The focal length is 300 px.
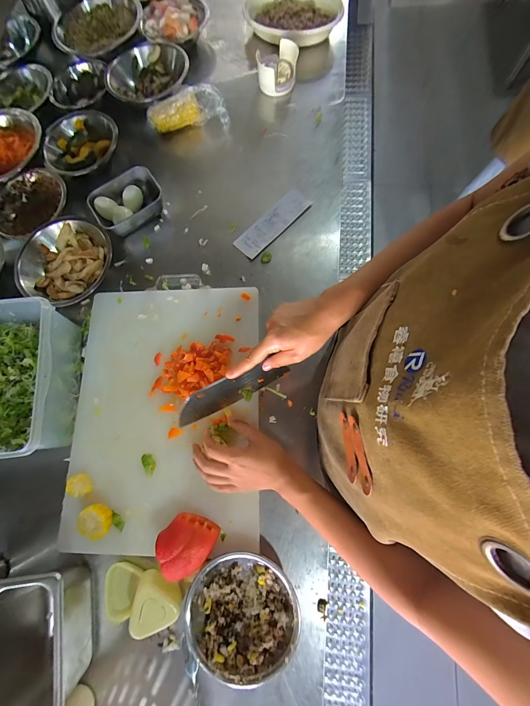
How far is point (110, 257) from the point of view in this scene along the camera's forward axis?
0.565 meters

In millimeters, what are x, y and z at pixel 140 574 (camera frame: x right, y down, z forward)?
(-185, 327, 406)

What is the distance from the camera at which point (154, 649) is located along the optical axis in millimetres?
392

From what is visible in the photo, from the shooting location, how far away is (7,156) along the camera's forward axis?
0.610 meters

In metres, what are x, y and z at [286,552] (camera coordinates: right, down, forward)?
(0.029, 0.305, 0.435)

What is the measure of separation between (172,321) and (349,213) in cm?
125.5

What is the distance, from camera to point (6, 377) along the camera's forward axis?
19.27 inches

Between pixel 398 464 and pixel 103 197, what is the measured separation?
66.2 centimetres

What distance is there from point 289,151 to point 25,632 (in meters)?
0.927

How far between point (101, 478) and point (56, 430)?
0.111m

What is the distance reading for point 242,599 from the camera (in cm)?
40.2

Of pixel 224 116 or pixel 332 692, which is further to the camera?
pixel 332 692

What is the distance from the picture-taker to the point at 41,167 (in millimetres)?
586

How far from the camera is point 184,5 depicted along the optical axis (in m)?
0.695

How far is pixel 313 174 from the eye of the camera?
0.611 metres

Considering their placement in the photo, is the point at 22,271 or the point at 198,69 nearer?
the point at 22,271

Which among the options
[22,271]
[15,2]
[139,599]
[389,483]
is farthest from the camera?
[15,2]

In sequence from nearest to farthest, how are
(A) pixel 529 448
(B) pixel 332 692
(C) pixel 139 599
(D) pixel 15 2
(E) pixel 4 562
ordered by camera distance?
(A) pixel 529 448 → (C) pixel 139 599 → (E) pixel 4 562 → (D) pixel 15 2 → (B) pixel 332 692

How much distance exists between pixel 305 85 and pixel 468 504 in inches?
32.40

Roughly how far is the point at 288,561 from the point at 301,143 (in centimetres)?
77.0

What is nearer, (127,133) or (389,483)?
(389,483)

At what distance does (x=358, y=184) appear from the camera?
1499 millimetres

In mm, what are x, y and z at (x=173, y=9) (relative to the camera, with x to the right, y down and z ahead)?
(-202, -734, 660)
